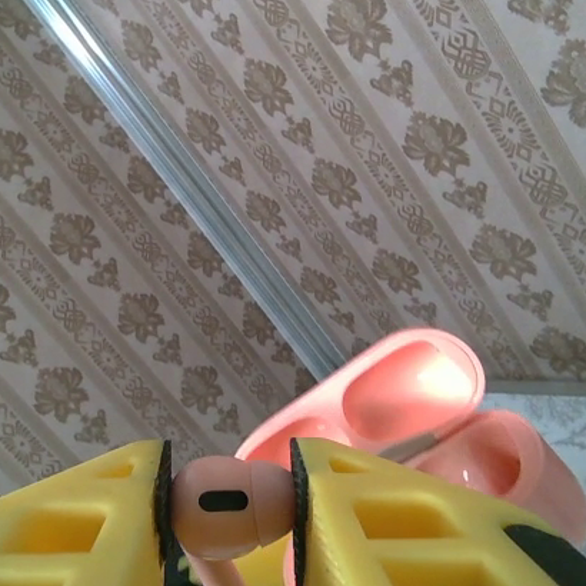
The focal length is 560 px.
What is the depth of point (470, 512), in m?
0.065
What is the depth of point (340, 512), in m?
0.067
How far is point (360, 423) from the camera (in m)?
0.118
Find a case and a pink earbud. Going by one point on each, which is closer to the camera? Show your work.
Case: at (435, 419), depth ~ 11.4 cm
Pink earbud: at (223, 500), depth ~ 8.3 cm
Comparison: 8.3 < 11.4
Answer: pink earbud
